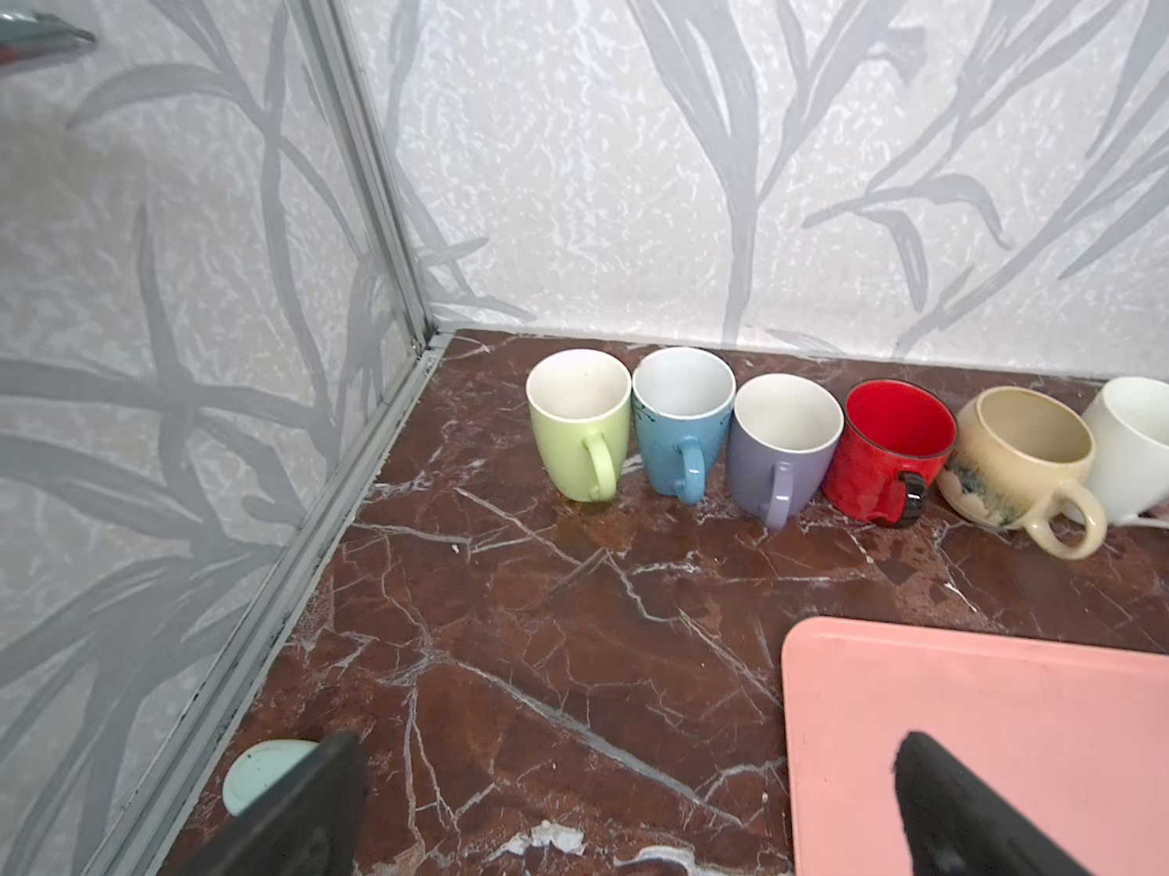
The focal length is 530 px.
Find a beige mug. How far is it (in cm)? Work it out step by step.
Position in the image: (1015, 473)
Opposite edges: (1009, 529), (1061, 403)
Size in the image = sqrt((1061 - 1009)**2 + (529 - 403)**2) = 136 px
Physical size ~ 10.8 cm
Depth = focal length * physical size / size in the image = 530 * 10.8 / 136 = 42.1 cm
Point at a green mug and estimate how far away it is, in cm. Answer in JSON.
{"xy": [578, 388], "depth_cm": 45.0}
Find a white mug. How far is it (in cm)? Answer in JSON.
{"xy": [1161, 421], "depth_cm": 42.3}
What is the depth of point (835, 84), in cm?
46.9
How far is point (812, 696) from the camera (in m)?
0.360
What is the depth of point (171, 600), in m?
0.382
